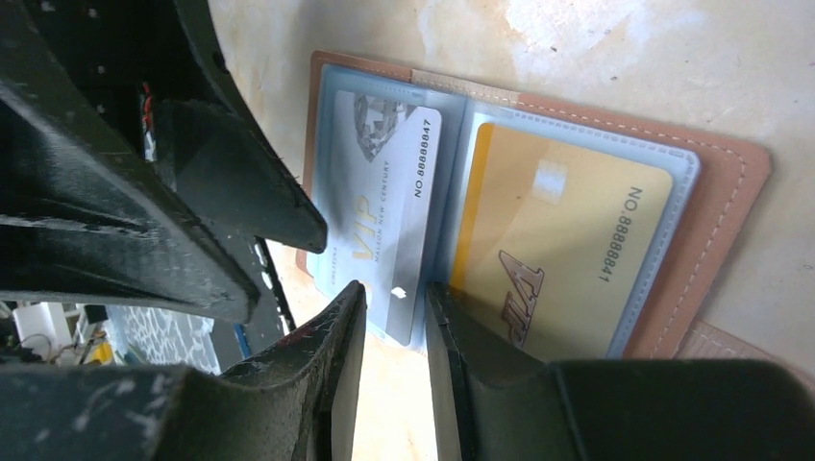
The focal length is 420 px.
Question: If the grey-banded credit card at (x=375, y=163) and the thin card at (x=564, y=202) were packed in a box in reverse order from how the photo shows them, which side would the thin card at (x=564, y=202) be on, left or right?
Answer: Left.

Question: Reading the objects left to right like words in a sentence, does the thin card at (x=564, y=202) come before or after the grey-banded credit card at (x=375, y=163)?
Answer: After.

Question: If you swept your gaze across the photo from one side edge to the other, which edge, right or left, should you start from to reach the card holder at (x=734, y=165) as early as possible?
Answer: Right.

